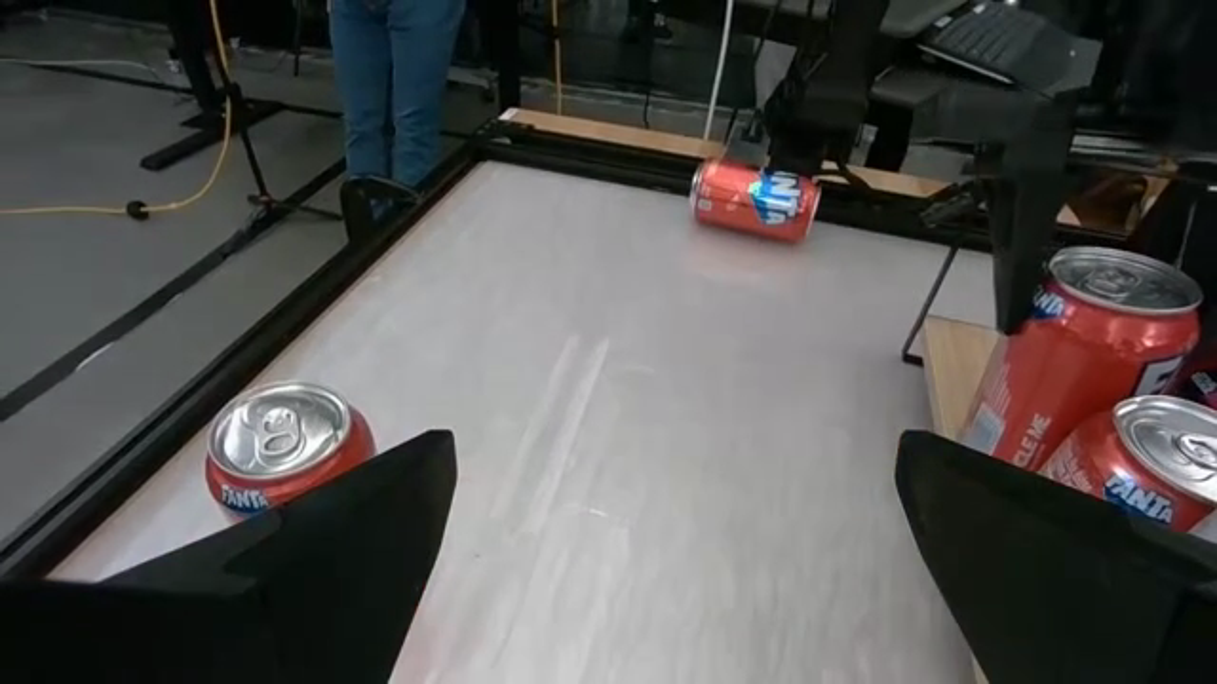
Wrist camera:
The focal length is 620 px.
Operator: Give your best guess for how wide the red can seen at (753, 200) is.
(1) 0.6 in
(2) 0.3 in
(3) 2.4 in
(4) 1.1 in
Robot: 3
Operator: Estimate the actual length of the red can seen at (753, 200).
(1) 4.7 in
(2) 7.5 in
Robot: 1
Operator: What's the camera's distance to the red can seen at (753, 200)?
(1) 16.6 in
(2) 23.5 in
Robot: 2
